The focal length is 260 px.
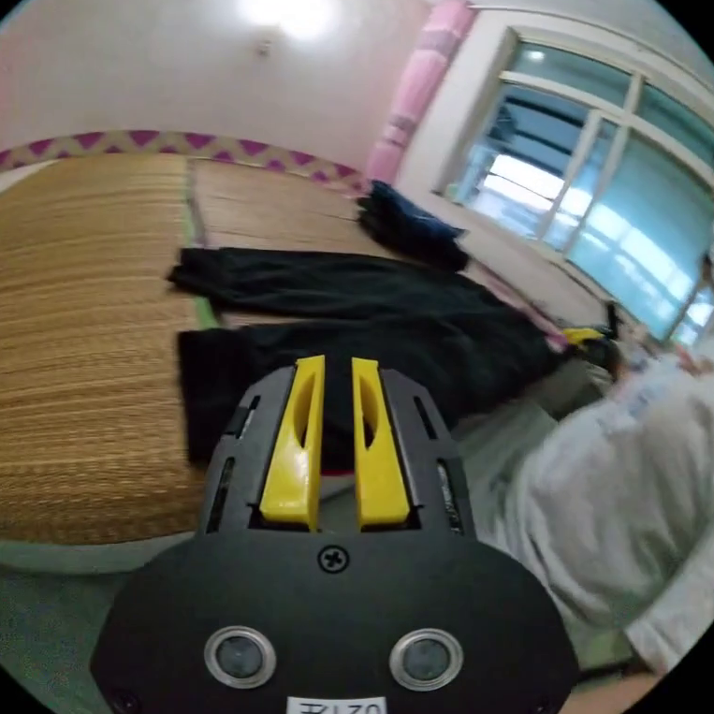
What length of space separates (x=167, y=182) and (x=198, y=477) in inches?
41.44

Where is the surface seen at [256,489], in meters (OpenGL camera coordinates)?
(-0.027, -0.037, -0.064)

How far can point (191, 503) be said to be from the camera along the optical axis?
0.161 meters

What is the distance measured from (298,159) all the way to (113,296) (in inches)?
91.95

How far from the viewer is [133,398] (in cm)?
19.4

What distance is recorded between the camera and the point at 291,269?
471 millimetres

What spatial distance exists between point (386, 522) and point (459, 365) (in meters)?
0.451

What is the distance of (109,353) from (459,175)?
2.495 metres

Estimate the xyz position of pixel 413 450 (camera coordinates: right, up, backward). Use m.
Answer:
(0.018, -0.029, -0.078)

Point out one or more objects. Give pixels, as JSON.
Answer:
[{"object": "woven mat", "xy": [29, 312]}, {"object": "black pants", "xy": [357, 316]}]

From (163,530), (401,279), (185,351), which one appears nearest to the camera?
(163,530)

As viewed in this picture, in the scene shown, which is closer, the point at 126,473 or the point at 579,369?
the point at 126,473

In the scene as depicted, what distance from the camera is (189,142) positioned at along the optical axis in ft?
4.346

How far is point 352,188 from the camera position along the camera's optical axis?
233.6 cm

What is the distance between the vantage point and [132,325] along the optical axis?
0.248 m

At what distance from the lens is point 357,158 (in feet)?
6.933

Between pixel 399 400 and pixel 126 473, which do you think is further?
pixel 126 473

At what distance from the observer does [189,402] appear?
0.698 feet
